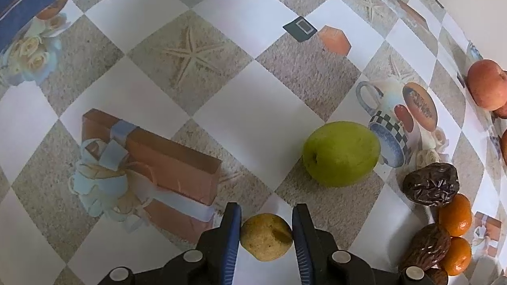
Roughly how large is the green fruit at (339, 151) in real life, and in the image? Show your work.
Actual span ≈ 3.6 cm
Opposite edges: (321, 126), (360, 178)
Span in pixels = √((360 − 321)² + (178 − 126)²) = 65 px
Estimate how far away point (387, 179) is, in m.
0.170
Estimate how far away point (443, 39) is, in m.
0.262
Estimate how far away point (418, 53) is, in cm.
21.8
